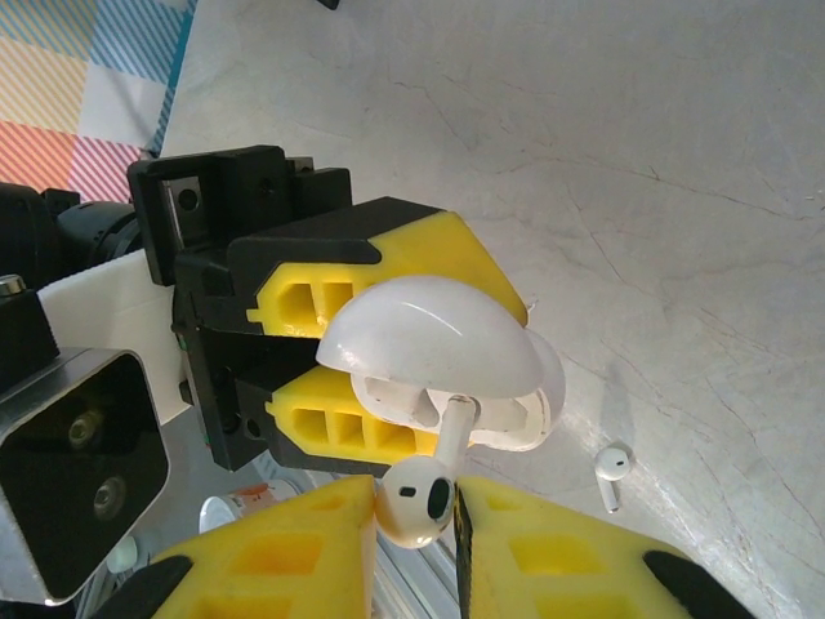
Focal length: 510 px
1. Figure out whether the white earbud at [614, 464] lies left or right of the hand.
1: left
2: right
2
2. How far forward along the approach axis does the white earbud at [614, 464] sit relative to the gripper's fingertips?
1: 223 mm
2: 71 mm
3: 395 mm
4: 125 mm
4
